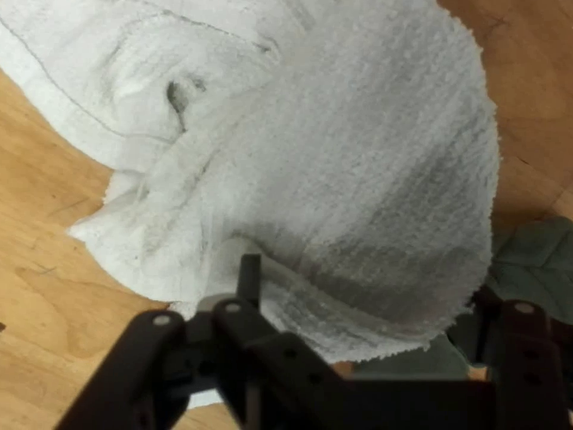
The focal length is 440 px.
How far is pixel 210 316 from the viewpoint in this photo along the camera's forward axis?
118mm

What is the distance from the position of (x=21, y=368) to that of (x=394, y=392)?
0.247 metres

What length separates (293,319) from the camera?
0.485 ft

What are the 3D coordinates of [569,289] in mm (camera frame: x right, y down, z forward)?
(138, 36, 220)

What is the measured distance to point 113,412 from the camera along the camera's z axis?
82 mm

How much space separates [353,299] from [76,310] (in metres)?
0.172

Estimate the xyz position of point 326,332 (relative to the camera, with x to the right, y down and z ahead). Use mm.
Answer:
(13, 39, 147)

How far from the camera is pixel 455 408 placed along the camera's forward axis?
0.088 m

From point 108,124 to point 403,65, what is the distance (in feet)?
0.467

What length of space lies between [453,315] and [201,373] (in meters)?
0.080

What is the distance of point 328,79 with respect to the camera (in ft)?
0.448

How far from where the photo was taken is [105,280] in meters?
0.239

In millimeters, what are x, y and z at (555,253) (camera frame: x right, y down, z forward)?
(131, 19, 220)

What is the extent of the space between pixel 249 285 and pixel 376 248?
0.043m

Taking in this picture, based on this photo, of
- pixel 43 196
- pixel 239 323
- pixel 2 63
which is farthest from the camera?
pixel 43 196

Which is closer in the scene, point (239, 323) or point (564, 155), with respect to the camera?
point (239, 323)

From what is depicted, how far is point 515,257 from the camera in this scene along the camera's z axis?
21.6cm

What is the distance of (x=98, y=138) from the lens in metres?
0.205

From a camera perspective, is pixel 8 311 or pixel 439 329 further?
pixel 8 311

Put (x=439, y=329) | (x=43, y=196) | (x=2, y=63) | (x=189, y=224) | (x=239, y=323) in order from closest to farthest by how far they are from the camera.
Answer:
(x=239, y=323) → (x=439, y=329) → (x=189, y=224) → (x=2, y=63) → (x=43, y=196)

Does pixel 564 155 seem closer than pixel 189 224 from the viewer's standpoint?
No

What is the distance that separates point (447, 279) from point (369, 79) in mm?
67

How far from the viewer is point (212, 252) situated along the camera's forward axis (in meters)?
0.173
